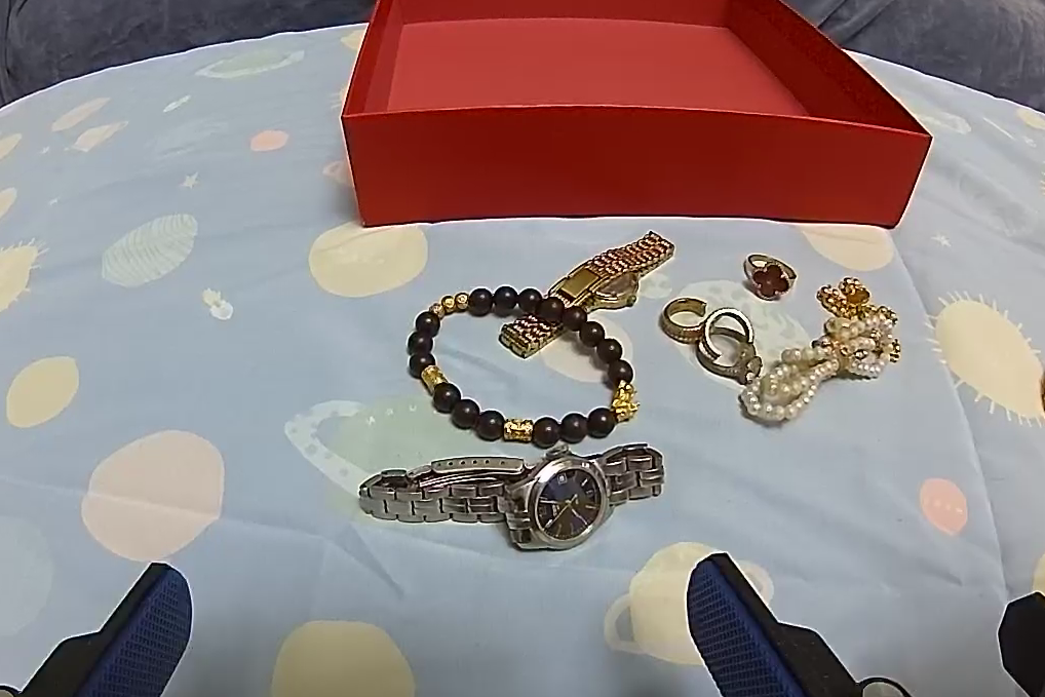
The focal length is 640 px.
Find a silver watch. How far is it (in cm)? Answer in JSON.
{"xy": [551, 503], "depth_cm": 15.3}
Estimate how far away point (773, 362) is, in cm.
18.8
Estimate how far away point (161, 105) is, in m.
0.350
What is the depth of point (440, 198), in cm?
23.2
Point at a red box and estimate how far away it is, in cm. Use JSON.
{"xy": [517, 86], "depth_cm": 31.1}
